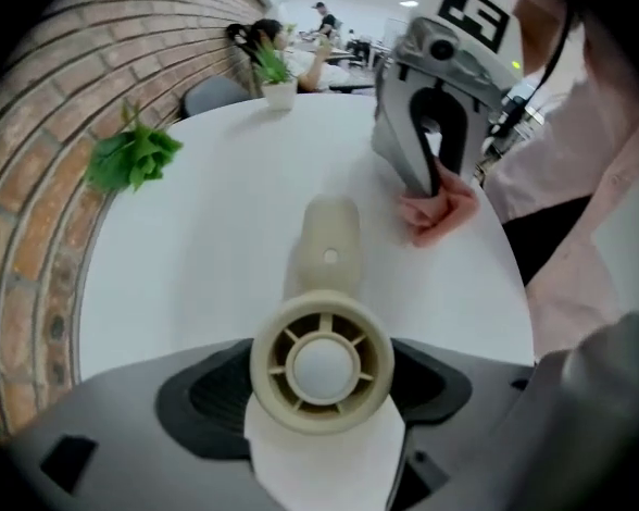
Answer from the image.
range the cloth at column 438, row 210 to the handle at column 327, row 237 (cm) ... 8.1
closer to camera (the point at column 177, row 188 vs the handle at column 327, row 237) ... handle at column 327, row 237
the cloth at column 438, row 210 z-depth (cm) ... 9.8
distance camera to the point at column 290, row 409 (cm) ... 6.3
